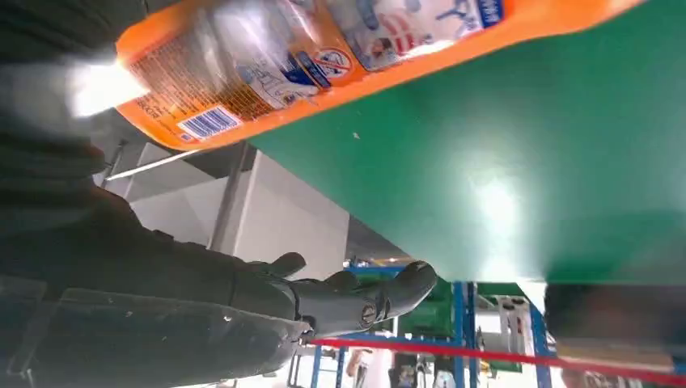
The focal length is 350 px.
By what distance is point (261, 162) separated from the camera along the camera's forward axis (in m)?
1.196

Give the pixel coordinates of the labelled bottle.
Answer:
(323, 56)
